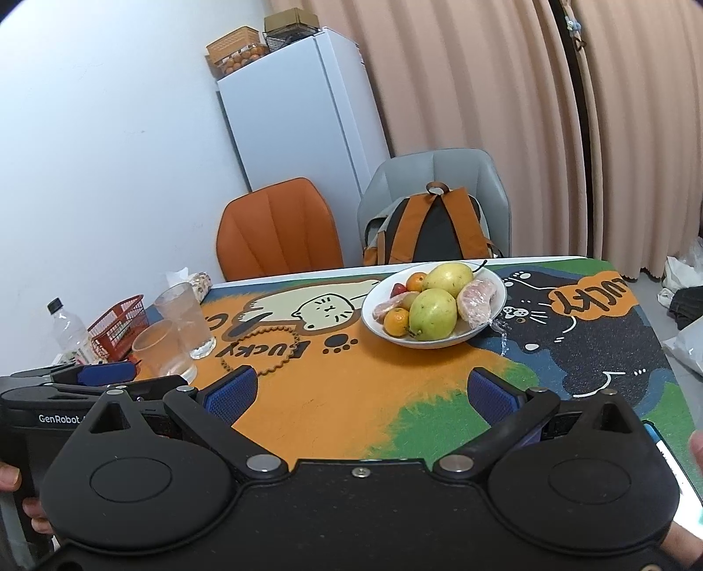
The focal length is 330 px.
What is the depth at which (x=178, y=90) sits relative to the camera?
0.943m

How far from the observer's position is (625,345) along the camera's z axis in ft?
0.998

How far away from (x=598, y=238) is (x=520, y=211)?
0.456 meters

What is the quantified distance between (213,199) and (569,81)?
1625mm

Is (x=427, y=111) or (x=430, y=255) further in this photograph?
(x=427, y=111)

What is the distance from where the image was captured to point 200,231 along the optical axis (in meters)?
1.105

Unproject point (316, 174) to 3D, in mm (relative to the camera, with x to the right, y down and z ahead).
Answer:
(-174, -447, 1217)

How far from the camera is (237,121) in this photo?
3.847 feet

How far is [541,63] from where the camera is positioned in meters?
1.036

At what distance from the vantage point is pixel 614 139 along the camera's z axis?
1.071 m

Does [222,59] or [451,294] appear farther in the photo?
[222,59]

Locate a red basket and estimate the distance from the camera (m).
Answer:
(119, 327), 0.637 m

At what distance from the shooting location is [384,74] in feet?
4.340

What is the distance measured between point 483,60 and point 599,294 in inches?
51.04

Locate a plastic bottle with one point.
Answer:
(68,330)

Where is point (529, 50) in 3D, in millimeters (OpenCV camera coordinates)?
(768, -1092, 1052)

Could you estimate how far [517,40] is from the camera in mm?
1038

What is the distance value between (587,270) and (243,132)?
1300mm

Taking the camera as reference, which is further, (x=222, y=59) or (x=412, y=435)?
(x=222, y=59)
